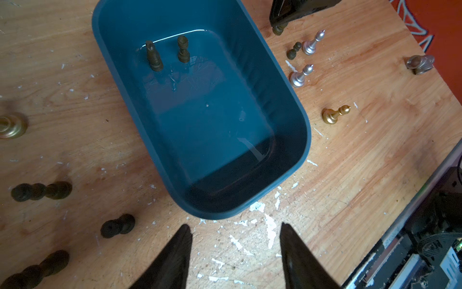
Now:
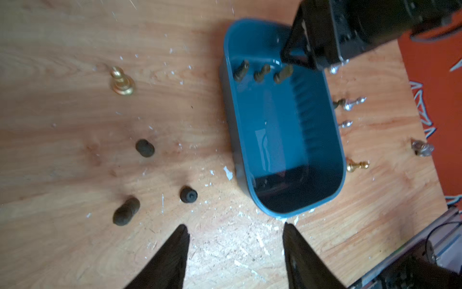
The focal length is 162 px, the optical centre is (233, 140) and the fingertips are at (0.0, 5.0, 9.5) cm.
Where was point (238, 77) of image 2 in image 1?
[155, 66]
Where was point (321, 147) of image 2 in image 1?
[279, 108]
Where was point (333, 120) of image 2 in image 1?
[277, 71]
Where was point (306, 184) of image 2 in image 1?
[276, 159]
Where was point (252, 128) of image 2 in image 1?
[188, 117]
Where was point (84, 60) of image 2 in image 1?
out of view
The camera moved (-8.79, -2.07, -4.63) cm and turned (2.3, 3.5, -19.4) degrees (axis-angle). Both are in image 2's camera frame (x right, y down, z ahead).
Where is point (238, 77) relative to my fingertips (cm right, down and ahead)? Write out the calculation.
In image 1: (155, 66)
Lens distortion: small
Without the rotation = (155, 66) rotated by (-2.3, -3.5, 19.4) degrees = (173, 48)
Shift in x = 173 − 238 = -65 px
Pixels from centre = 173 − 233 = -60 px
Depth = (focal length × move right − pixels from centre × move ahead) / shift = (162 × (-8.79) − (-60) × (-4.63)) / (-65) = (-1423.98 − 277.8) / (-65) = -1701.78 / (-65) = 26.2 cm
Right of the camera ≈ 0.8 cm
Down from the camera ≈ -9.4 cm
From the fingertips = (right, down, depth) − fingertips = (0.8, -9.4, 26.2) − (0.0, 5.0, 9.5) = (0.8, -14.4, 16.7) cm
Between the fingers? no
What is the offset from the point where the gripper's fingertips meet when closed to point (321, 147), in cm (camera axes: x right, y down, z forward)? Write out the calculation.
In image 1: (279, 108)
Lens distortion: small
Without the rotation = (279, 108) rotated by (-2.3, -3.5, 19.4) degrees = (275, 130)
Shift in x = 275 − 321 = -46 px
Pixels from centre = 275 − 233 = 42 px
Depth = (focal length × move right − pixels from centre × move ahead) / shift = (162 × (-8.79) − 42 × (-4.63)) / (-46) = (-1423.98 − (-194.46)) / (-46) = -1229.52 / (-46) = 26.7 cm
Right of the camera = (x − centre x) × depth / focal length = (321 − 233) × 26.7 / 162 = 14.5 cm
Down from the camera = (y − centre y) × depth / focal length = (147 − 140) × 26.7 / 162 = 1.2 cm
From the fingertips = (right, down, depth) − fingertips = (14.5, 1.2, 26.7) − (0.0, 5.0, 9.5) = (14.5, -3.8, 17.2) cm
Between the fingers? no
